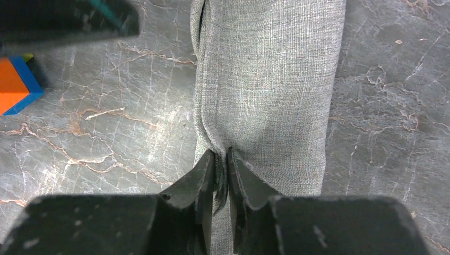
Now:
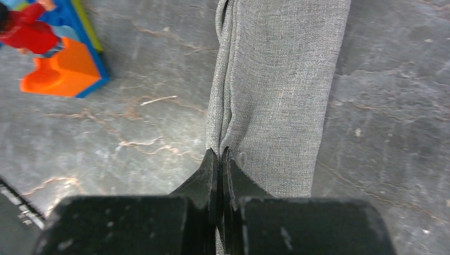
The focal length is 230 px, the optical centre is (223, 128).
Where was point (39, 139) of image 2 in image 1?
out of view
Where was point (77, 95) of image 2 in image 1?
[6, 113]
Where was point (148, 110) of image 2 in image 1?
[94, 125]
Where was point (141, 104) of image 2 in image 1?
[86, 118]
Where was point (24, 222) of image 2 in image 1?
out of view
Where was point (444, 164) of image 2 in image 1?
[410, 177]
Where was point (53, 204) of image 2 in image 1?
[2, 228]
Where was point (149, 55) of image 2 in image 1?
[89, 61]
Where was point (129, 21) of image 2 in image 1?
hidden
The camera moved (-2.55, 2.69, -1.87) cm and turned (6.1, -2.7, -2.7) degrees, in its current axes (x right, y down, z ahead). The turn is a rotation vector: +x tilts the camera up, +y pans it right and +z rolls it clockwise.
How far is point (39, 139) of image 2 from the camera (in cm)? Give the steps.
Match in image 1: out of view, so can't triangulate
Depth ≈ 22.0 cm
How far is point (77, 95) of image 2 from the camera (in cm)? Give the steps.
Match in image 1: (6, 113)
Lens distortion: small
Without the rotation = (6, 113) rotated by (-6.1, 2.7, 2.7) degrees = (27, 128)
Shift in x = 27 − 77 = -50 px
Pixels from centre = 27 − 223 = -196 px
Depth = (focal length × move right − pixels from centre × move ahead) / shift = (230 × (-2.55) − (-196) × (-1.87)) / (-50) = (-586.5 − 366.52) / (-50) = -953.02 / (-50) = 19.1 cm
